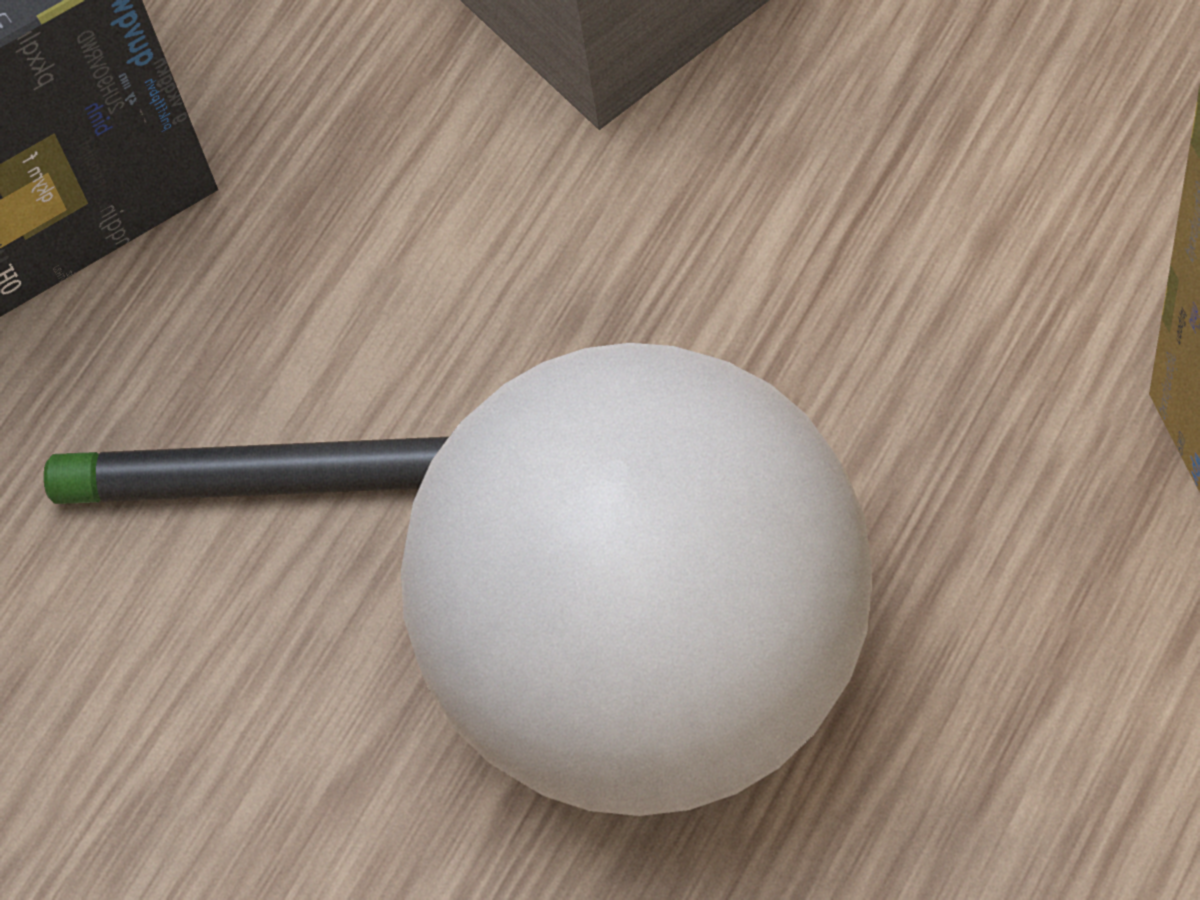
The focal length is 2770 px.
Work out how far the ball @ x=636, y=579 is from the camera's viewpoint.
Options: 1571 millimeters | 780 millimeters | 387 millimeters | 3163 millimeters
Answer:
387 millimeters
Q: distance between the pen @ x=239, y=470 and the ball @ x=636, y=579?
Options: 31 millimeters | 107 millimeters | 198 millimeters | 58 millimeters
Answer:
107 millimeters
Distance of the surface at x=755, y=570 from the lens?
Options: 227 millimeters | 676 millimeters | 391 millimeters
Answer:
391 millimeters
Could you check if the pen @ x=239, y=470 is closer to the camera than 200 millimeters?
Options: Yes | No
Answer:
No
